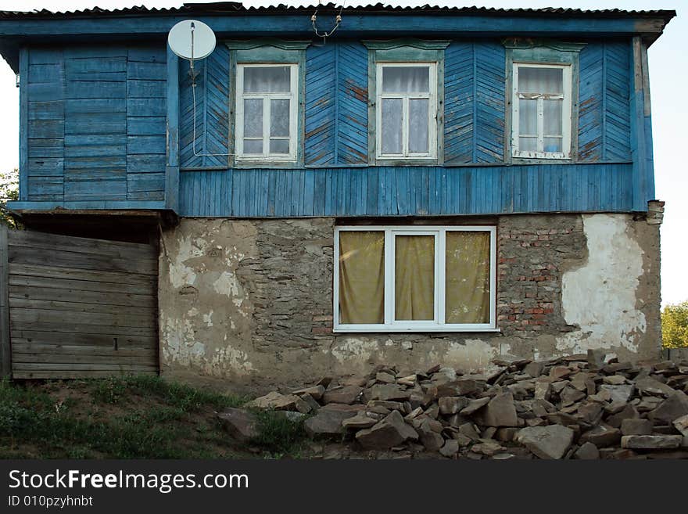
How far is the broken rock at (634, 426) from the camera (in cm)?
818.0
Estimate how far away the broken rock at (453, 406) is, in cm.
889.8
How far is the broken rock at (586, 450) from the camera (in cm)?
801.6
